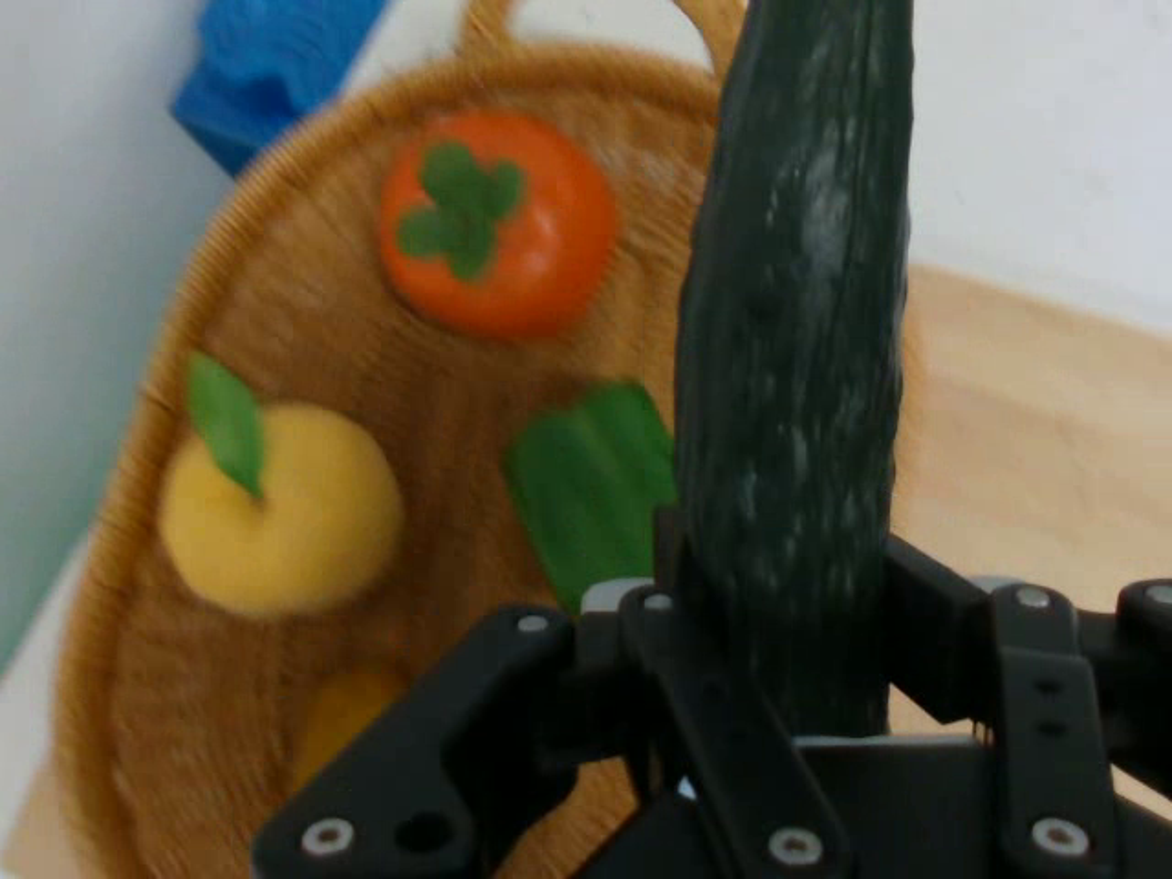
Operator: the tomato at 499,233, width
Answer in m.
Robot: 0.085m
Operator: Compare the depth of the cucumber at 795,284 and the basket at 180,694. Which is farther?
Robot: The basket
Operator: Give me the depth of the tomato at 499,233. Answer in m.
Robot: 0.394m
